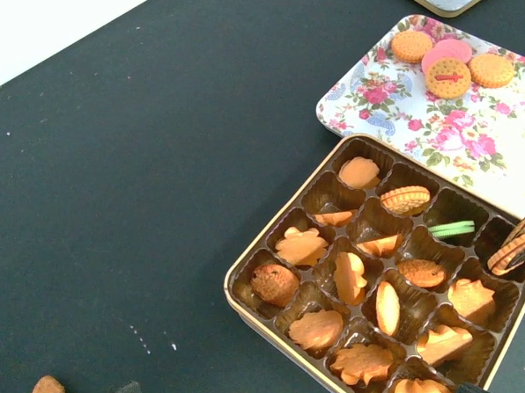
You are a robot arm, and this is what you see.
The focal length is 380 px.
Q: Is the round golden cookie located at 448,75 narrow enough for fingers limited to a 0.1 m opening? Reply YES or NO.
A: YES.
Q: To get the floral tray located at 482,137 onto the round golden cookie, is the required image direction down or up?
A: up
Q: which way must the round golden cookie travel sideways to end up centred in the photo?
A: left
